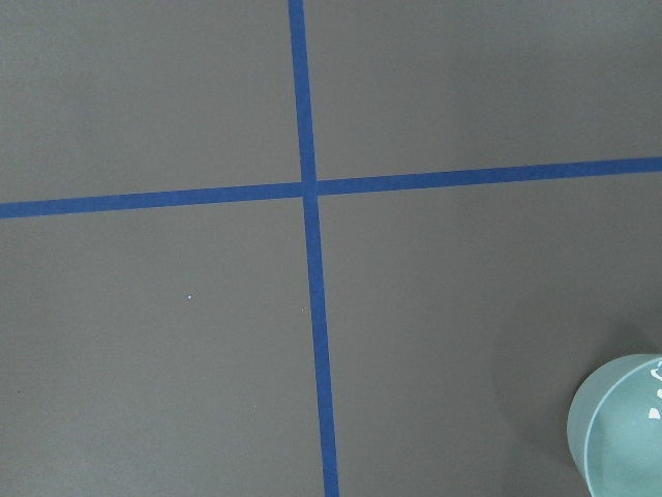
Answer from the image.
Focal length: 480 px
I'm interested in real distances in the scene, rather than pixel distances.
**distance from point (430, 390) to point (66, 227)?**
Around 0.273 m

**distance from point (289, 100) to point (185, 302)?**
Around 0.154 m

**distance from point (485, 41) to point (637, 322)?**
Around 0.219 m

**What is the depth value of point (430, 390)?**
Around 0.331 m

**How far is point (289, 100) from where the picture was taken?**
Around 0.325 m

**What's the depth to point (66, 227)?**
Around 0.326 m

